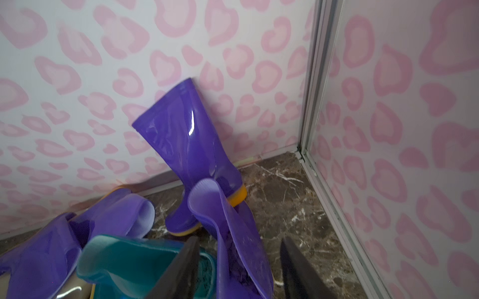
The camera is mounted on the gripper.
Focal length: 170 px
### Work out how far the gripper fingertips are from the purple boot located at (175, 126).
About 12 inches.

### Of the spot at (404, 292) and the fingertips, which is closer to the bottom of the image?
The spot at (404, 292) is closer to the bottom edge than the fingertips.

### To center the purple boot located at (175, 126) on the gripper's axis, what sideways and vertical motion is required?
Left: 5 inches, down: 1 inch.

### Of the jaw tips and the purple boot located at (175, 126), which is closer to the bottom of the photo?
The jaw tips are nearer the bottom of the photo than the purple boot located at (175, 126).

